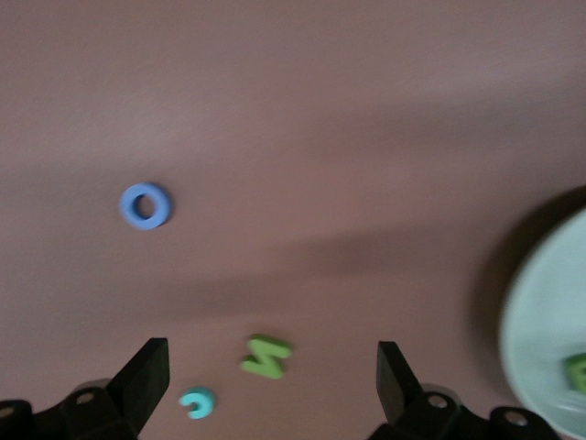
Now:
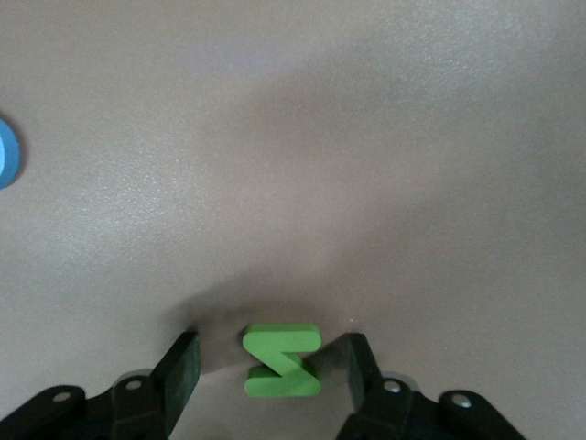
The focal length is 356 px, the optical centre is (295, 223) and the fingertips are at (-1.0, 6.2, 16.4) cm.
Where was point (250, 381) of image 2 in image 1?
[244, 362]
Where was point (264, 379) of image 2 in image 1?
[253, 363]
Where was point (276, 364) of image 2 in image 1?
[262, 358]
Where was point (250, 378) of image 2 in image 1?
[244, 360]
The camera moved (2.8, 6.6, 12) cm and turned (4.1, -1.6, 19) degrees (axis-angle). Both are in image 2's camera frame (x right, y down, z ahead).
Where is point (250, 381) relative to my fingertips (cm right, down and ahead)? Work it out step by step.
Match in image 1: (244, 362)
Lens distortion: small
With the camera's turn undone = (244, 362) rotated by (-4.1, 1.6, -19) degrees = (306, 399)
Shift in x = 306 - 250 = 56 px
Pixels from centre = 306 - 295 = 11 px
Depth = (focal length · move right - pixels from centre · move ahead) / shift = (356 · 2.8 - 11 · 12) / 56 = (996.8 - 132) / 56 = 864.8 / 56 = 15.4 cm
Right of the camera = (x - centre x) · depth / focal length = (250 - 295) · 15.4 / 356 = -1.9 cm
Down from the camera = (y - centre y) · depth / focal length = (381 - 223) · 15.4 / 356 = 6.8 cm
Offset = (right, down, depth) - fingertips = (-1.9, 6.8, 15.4) - (-1.0, 6.2, 16.4) = (-0.9, 0.6, -1.0) cm
Between the fingers? yes
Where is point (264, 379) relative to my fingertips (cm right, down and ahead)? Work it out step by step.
Match in image 1: (253, 363)
Lens distortion: small
With the camera's turn undone = (253, 363) rotated by (-4.1, 1.6, -19) degrees = (315, 397)
Shift in x = 315 - 264 = 51 px
Pixels from centre = 315 - 295 = 20 px
Depth = (focal length · move right - pixels from centre · move ahead) / shift = (356 · 2.8 - 20 · 12) / 51 = (996.8 - 240) / 51 = 756.8 / 51 = 14.8 cm
Right of the camera = (x - centre x) · depth / focal length = (264 - 295) · 14.8 / 356 = -1.3 cm
Down from the camera = (y - centre y) · depth / focal length = (379 - 223) · 14.8 / 356 = 6.5 cm
Offset = (right, down, depth) - fingertips = (-1.3, 6.5, 14.8) - (-1.0, 6.2, 16.4) = (-0.3, 0.3, -1.6) cm
Between the fingers? yes
